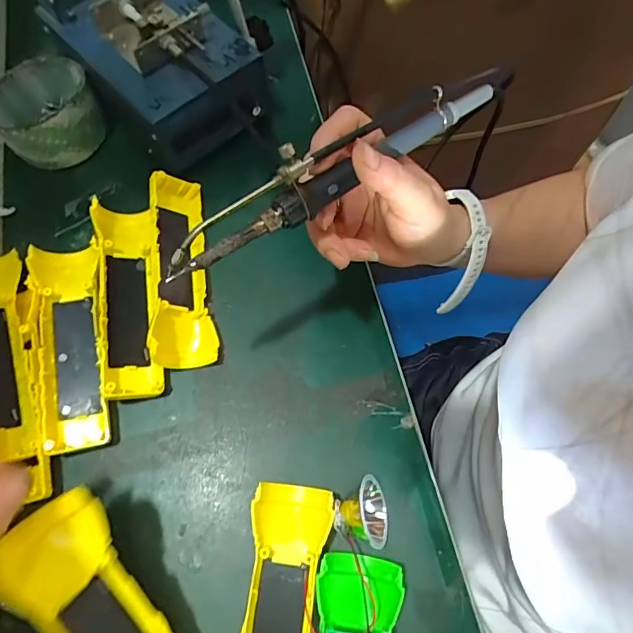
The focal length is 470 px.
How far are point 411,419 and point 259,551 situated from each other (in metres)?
0.14

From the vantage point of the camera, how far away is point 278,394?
0.36 meters

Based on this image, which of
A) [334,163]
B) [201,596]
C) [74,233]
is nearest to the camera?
[334,163]

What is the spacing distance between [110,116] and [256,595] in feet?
1.36

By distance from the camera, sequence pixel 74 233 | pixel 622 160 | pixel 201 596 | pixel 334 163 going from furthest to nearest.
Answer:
pixel 74 233 → pixel 622 160 → pixel 201 596 → pixel 334 163

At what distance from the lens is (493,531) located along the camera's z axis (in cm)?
36.7

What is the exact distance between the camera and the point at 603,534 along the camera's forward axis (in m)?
0.23

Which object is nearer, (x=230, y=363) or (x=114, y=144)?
(x=230, y=363)

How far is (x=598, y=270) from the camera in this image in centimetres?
27.4

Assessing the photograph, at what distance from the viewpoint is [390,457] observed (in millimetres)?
338

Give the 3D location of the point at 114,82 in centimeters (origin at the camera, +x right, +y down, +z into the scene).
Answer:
(-16.3, -18.9, 37.7)

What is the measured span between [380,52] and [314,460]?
52.4 centimetres

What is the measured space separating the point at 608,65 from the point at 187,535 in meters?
0.81

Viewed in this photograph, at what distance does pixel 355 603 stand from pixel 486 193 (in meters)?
0.76

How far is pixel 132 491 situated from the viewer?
32.9cm

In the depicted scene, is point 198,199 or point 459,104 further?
point 198,199

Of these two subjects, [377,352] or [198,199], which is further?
[198,199]

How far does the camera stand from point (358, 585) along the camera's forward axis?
0.30 metres

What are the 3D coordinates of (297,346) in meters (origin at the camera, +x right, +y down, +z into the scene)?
(-0.015, 0.024, 0.374)

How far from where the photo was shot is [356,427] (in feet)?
1.14

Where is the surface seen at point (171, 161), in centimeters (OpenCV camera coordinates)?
(-12.6, -13.5, 40.8)

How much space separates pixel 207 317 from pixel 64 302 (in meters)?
0.12

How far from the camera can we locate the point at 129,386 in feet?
1.14
